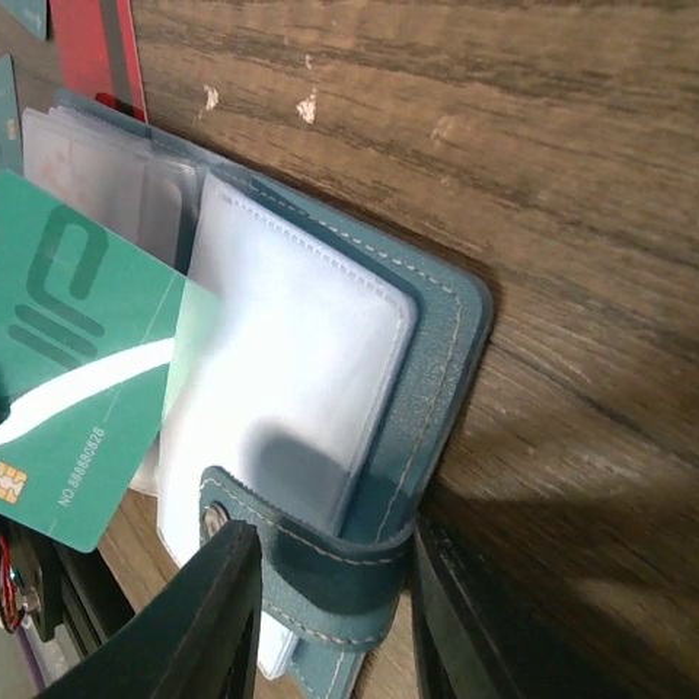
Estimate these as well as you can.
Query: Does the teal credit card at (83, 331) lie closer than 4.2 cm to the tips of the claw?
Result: nope
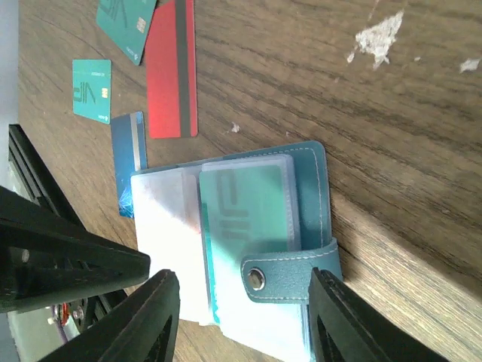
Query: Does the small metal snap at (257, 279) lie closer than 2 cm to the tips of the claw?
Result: nope
